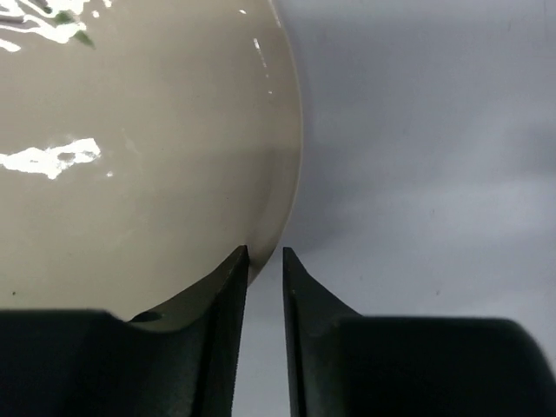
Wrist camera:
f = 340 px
How far back from the lens is point (473, 151) in inches? No need to be exact. Just the number.
Answer: 7
Tell me the distance between point (112, 87) and point (253, 275). I need it in inches. No need to be exact. Just the number.
Answer: 4
dist point (16, 372) to point (464, 79) in inches? No need to be exact. Just the number.
Answer: 7
Depth to point (112, 87), please. I need it in inches. No need to be exact. Just the number.
Answer: 5
depth of point (534, 288)
I need it in inches. No need to be exact. Just the number.
Answer: 9
